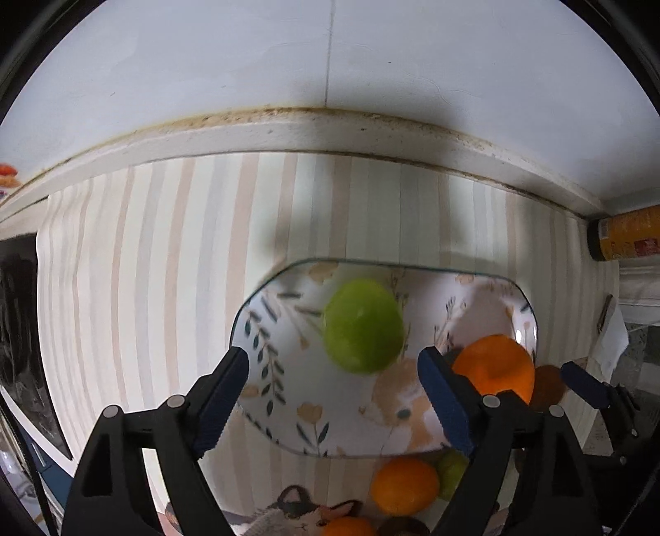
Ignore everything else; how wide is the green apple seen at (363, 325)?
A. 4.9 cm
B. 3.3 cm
A. 4.9 cm
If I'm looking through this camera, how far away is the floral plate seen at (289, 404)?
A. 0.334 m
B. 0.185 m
B. 0.185 m
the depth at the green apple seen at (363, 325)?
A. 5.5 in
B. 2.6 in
A. 5.5 in
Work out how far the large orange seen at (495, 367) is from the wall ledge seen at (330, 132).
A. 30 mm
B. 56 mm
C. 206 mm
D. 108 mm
C. 206 mm
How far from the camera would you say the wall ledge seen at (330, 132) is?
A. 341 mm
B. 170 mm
B. 170 mm
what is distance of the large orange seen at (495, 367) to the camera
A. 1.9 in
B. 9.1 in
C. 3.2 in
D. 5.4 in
D. 5.4 in
